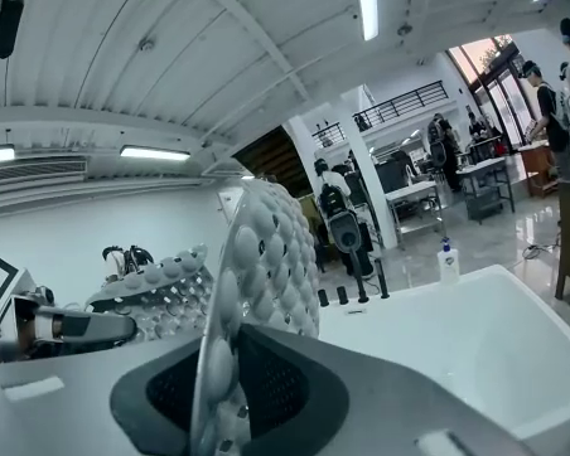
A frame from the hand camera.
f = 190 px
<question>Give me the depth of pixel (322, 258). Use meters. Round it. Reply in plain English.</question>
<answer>Depth: 3.0 m.</answer>
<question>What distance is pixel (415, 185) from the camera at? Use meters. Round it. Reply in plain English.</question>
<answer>Maybe 2.5 m.</answer>
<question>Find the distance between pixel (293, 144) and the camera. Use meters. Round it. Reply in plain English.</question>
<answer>About 3.7 m from the camera.</answer>
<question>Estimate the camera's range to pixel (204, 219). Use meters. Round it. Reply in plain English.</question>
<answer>I'd say 4.1 m.</answer>
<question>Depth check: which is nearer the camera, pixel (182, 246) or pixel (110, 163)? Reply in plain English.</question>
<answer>I'd say pixel (110, 163).</answer>
